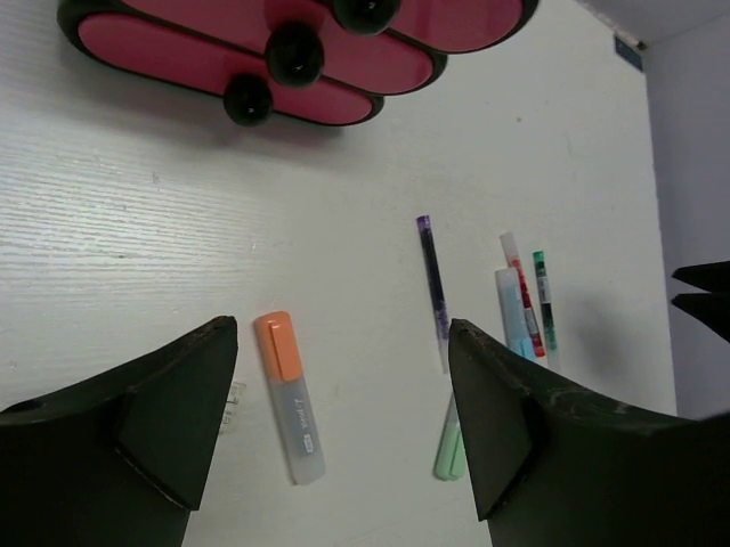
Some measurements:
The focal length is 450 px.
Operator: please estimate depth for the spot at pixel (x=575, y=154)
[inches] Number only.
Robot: 23.0
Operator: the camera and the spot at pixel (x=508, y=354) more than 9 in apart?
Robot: Nope.
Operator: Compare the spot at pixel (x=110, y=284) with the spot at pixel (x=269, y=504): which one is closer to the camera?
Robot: spot at pixel (x=110, y=284)
